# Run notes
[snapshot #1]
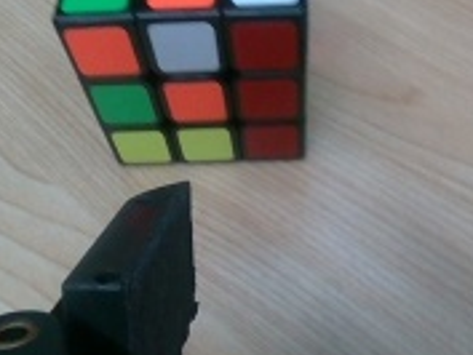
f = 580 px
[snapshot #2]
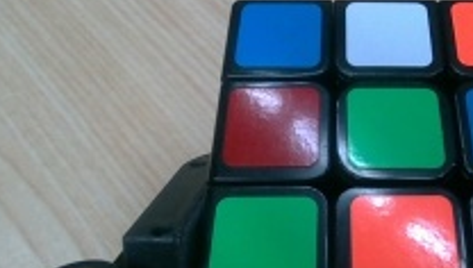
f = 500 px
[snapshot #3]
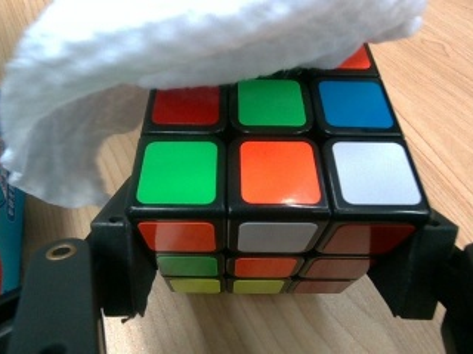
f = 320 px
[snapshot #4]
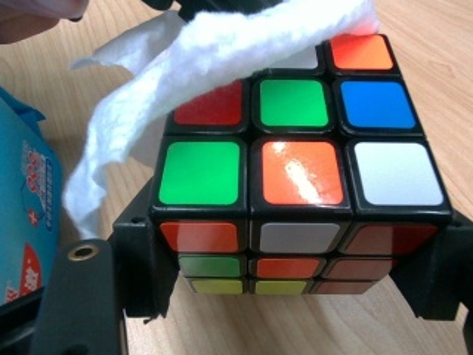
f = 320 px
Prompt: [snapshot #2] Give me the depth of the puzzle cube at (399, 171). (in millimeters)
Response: Its depth is about 70 mm.

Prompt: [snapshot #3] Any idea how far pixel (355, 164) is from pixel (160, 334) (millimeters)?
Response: 90 mm

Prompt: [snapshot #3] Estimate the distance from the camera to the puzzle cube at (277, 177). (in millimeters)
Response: I'd say 65 mm.

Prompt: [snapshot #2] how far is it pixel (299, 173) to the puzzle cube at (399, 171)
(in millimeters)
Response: Close to 15 mm.

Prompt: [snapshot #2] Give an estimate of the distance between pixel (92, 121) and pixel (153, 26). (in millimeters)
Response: approx 39 mm

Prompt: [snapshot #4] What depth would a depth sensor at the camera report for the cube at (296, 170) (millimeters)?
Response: Maybe 67 mm.

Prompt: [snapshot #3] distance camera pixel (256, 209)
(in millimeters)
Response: Around 61 mm.

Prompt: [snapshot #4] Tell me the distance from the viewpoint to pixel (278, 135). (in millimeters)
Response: Approximately 73 mm.

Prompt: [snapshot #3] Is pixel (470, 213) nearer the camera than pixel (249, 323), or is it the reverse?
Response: Should be pixel (249, 323).

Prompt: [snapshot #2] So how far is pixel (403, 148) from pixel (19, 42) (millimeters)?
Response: About 144 mm apart.

